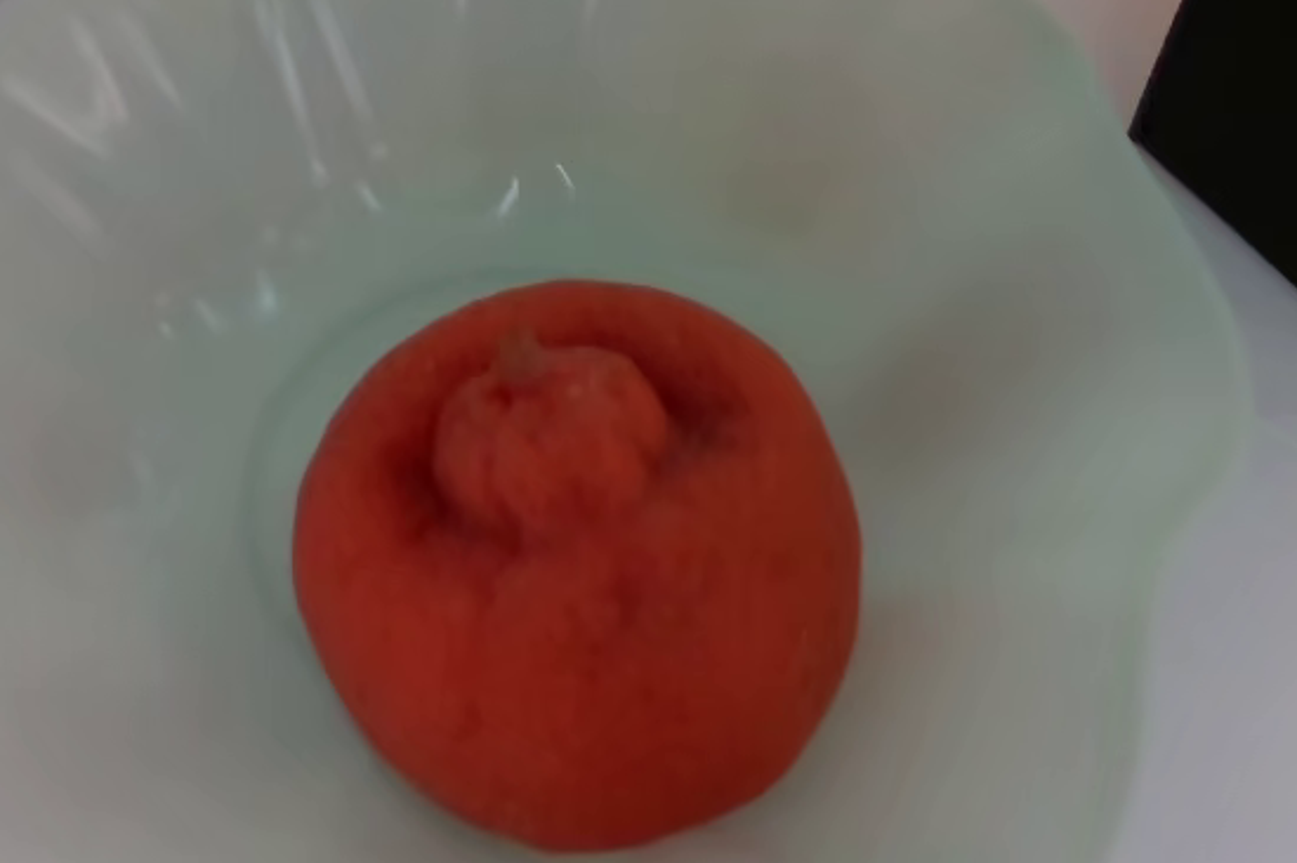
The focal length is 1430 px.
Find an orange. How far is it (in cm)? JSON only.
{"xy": [581, 567], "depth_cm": 18.4}
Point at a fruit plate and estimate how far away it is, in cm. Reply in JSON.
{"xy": [1123, 354], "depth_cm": 21.3}
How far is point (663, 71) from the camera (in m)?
0.275
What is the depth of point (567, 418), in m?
0.187
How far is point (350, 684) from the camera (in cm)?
20.4
